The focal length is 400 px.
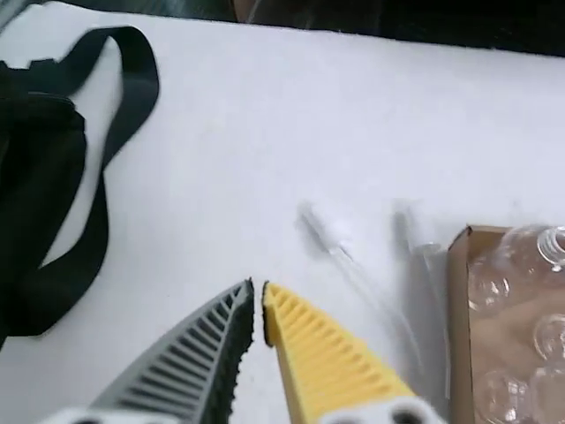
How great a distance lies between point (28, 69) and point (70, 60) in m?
0.043

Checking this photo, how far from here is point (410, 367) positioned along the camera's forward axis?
285 millimetres

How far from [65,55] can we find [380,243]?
1.204 ft

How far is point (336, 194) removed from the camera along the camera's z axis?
342 millimetres

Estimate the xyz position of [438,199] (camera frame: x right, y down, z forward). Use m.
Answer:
(0.130, -0.012, 0.333)

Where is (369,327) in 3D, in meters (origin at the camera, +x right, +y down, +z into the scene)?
(0.065, 0.085, 0.298)

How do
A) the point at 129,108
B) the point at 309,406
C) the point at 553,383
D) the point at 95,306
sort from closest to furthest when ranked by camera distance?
the point at 309,406, the point at 553,383, the point at 95,306, the point at 129,108

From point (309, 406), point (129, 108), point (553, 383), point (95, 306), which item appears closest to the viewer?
point (309, 406)

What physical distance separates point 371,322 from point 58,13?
1.539 feet

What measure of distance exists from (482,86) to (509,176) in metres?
0.095

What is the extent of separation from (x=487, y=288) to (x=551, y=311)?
4.6cm

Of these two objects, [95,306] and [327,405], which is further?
[95,306]

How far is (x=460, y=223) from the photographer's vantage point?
323 millimetres

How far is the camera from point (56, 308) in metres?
0.306

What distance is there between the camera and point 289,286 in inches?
12.39

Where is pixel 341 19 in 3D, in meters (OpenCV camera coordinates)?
(0.063, -0.208, 0.429)

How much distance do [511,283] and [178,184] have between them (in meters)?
0.284

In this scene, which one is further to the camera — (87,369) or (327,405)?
(87,369)

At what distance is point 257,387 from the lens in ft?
0.948

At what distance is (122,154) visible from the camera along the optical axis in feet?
1.230

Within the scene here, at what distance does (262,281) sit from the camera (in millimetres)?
318

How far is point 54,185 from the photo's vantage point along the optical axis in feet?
1.068

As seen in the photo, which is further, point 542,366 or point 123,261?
point 123,261
